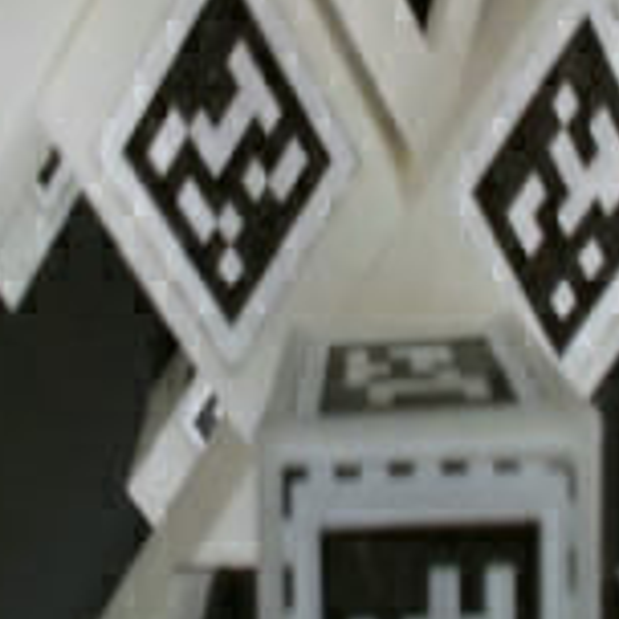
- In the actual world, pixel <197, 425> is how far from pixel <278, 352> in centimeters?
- approximately 8.2 cm
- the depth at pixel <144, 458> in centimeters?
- approximately 17.4 cm
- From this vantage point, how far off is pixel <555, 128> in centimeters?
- approximately 8.4 cm
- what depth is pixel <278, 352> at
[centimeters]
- approximately 9.1 cm
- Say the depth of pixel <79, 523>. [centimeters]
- approximately 21.0 cm
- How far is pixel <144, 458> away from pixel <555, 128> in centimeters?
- approximately 12.4 cm
